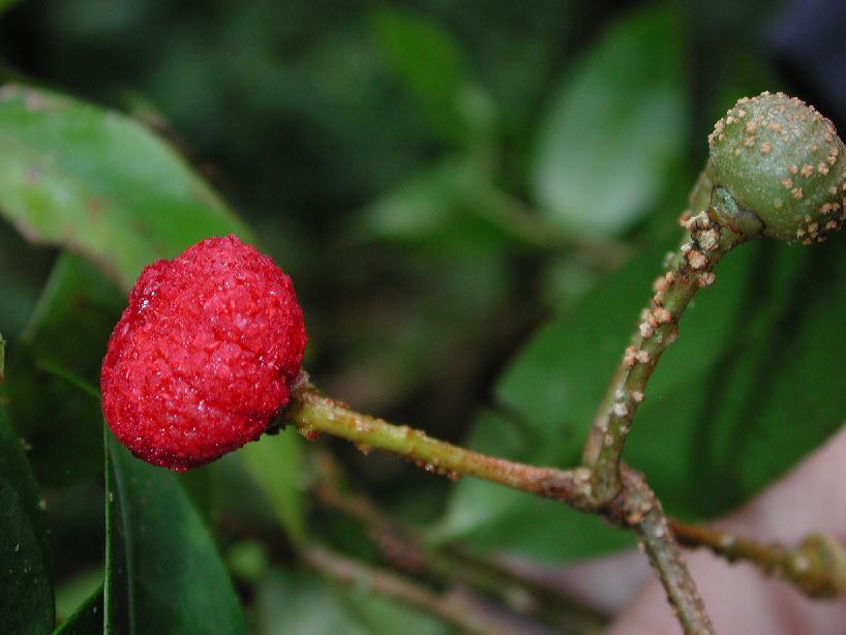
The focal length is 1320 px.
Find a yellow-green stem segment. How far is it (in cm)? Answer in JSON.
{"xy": [429, 448], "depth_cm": 7.6}
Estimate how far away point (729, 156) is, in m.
0.07
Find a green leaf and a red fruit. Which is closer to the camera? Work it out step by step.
Green leaf: at (613, 128), depth: about 17.0 cm
Red fruit: at (202, 354), depth: about 7.6 cm
Depths: 7.6 < 17.0
Closer: red fruit
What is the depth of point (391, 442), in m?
0.08
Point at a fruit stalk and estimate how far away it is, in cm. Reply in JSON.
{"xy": [653, 345], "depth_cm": 7.5}
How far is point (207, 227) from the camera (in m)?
0.10
